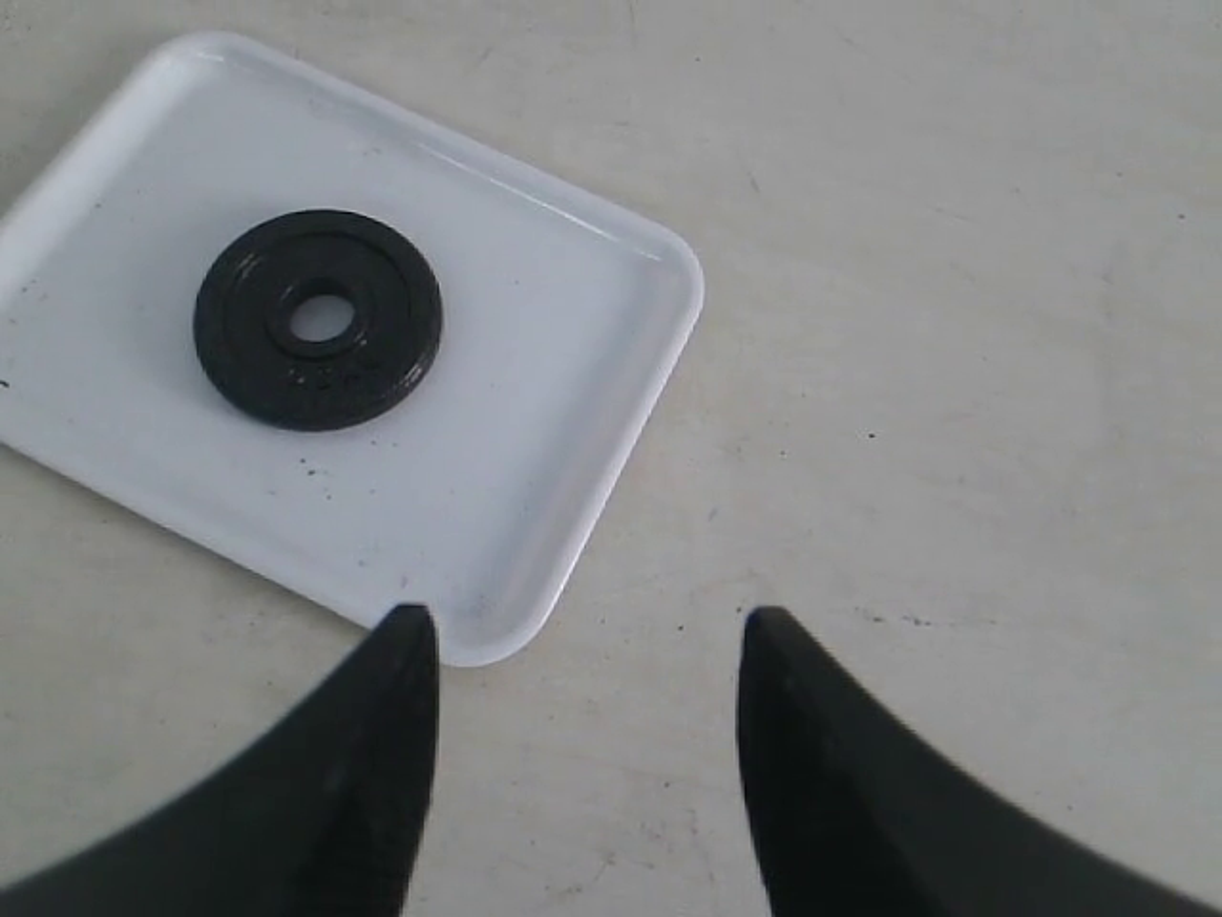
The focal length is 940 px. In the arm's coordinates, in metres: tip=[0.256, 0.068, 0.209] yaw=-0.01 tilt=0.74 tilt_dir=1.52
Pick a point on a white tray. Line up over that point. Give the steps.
White tray: at (455, 505)
Where the gripper would land: (565, 752)
Error right in the picture ≈ -0.043 m
Error up in the picture ≈ 0.085 m
Picture right, in the arm's axes = (cos(yaw), sin(yaw)) = (cos(-0.01), sin(-0.01)) = (1.000, -0.010)
Picture up, in the arm's axes = (-sin(yaw), cos(yaw)) = (0.010, 1.000)
Move = error right * picture right + error up * picture up = -0.043 * (1.000, -0.010) + 0.085 * (0.010, 1.000) = (-0.042, 0.085) m
Target = tip + move = (0.256, 0.068) + (-0.042, 0.085) = (0.214, 0.153) m
Distance to move = sqrt((-0.042)^2 + 0.085^2) = 0.095 m
Lined up before moving (within 0.02 m)? 0.095 >= 0.02, so no
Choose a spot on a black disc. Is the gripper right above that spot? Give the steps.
Black disc: at (294, 383)
Where the gripper would land: (565, 752)
Error right in the picture ≈ -0.102 m
Error up in the picture ≈ 0.125 m
Picture right, in the arm's axes = (cos(yaw), sin(yaw)) = (cos(-0.01), sin(-0.01)) = (1.000, -0.010)
Picture up, in the arm's axes = (-sin(yaw), cos(yaw)) = (0.010, 1.000)
Move = error right * picture right + error up * picture up = -0.102 * (1.000, -0.010) + 0.125 * (0.010, 1.000) = (-0.101, 0.126) m
Target = tip + move = (0.256, 0.068) + (-0.101, 0.126) = (0.155, 0.194) m
Distance to move = sqrt((-0.101)^2 + 0.126^2) = 0.161 m
Lined up (within 0.02 m)? 0.161 >= 0.02, so no
